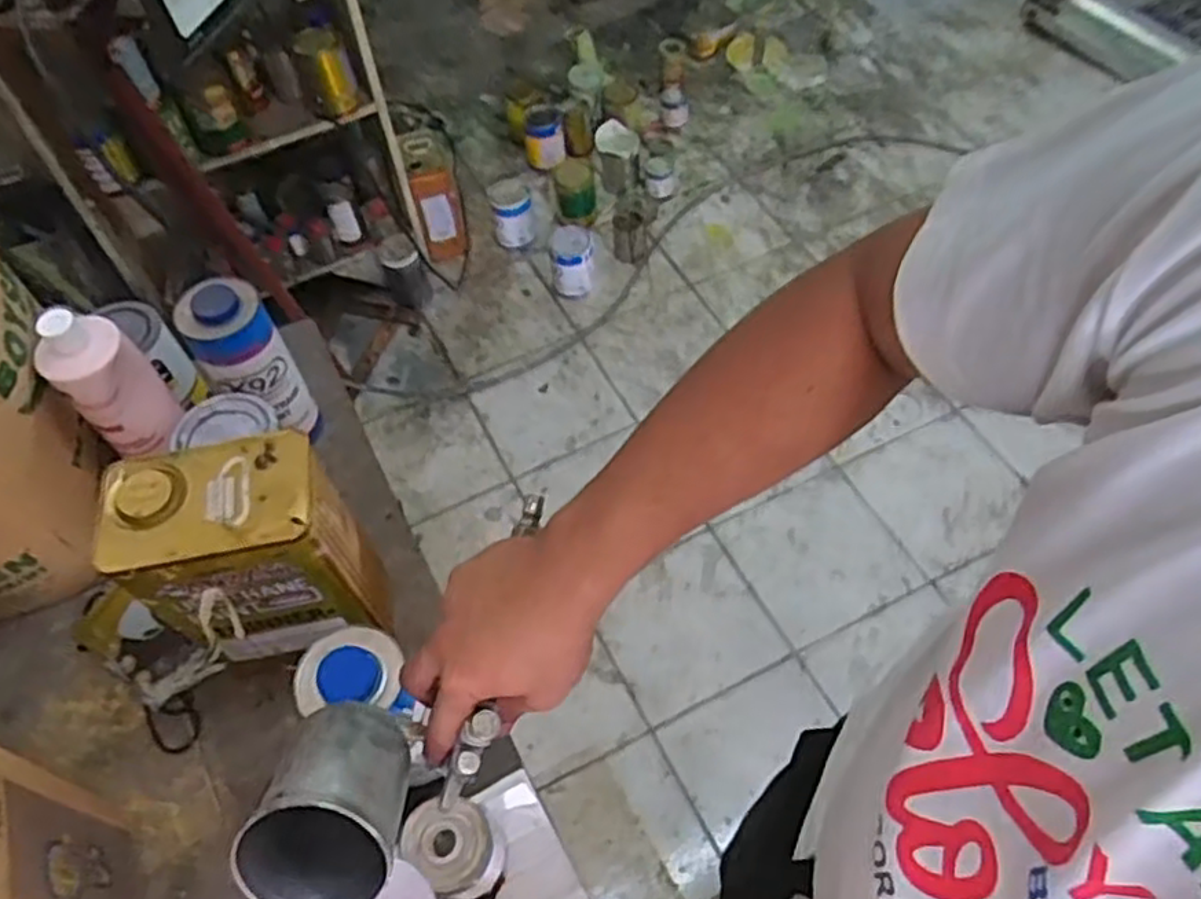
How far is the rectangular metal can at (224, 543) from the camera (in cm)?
75.9
